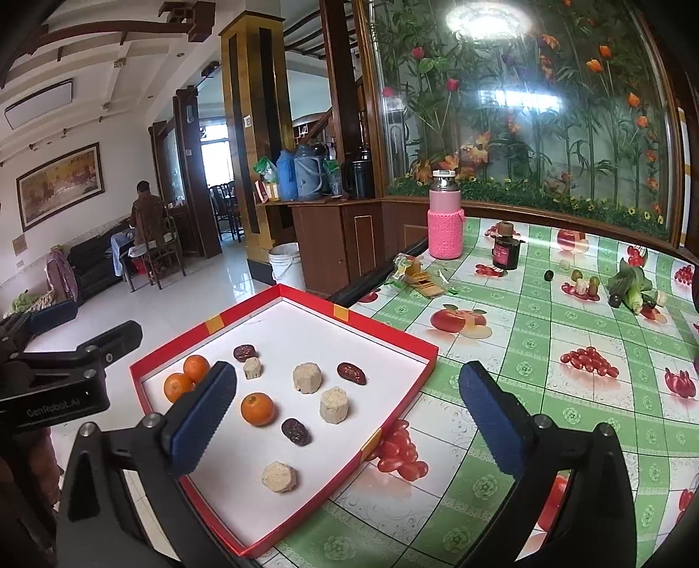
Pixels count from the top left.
(1) Quick one: is the orange at x=258, y=411 closer to the lens than the red-rimmed white tray at x=292, y=328, or farther?
a: closer b: farther
Solution: a
(2) In the wrist camera's frame, what's the left/right, up/down and forward/back translation from the orange at x=258, y=411 to the beige chunk at x=306, y=375?
a: 38 millimetres to the left, 23 millimetres up and 39 millimetres forward b: 38 millimetres to the right, 23 millimetres down and 39 millimetres forward c: 38 millimetres to the right, 23 millimetres up and 39 millimetres forward d: 38 millimetres to the left, 23 millimetres down and 39 millimetres forward
Solution: c
(3) Is the beige chunk narrow enough to fit between fingers that open to 70 millimetres?
a: Yes b: No
Solution: a
